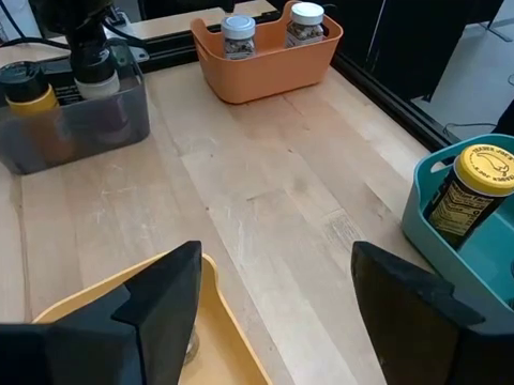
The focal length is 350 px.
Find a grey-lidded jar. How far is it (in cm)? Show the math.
Position in the image: (238, 26)
Edges: (224, 37), (253, 36)
Size in the image = sqrt((253 - 224)^2 + (37 - 36)^2) = 29 px
Actual size: about 3.8 cm
Distance from the camera = focal length * actual size / size in the image = 350 * 3.8 / 29 = 45.9 cm
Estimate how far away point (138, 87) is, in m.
0.407
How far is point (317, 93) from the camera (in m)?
0.534
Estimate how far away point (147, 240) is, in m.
0.363
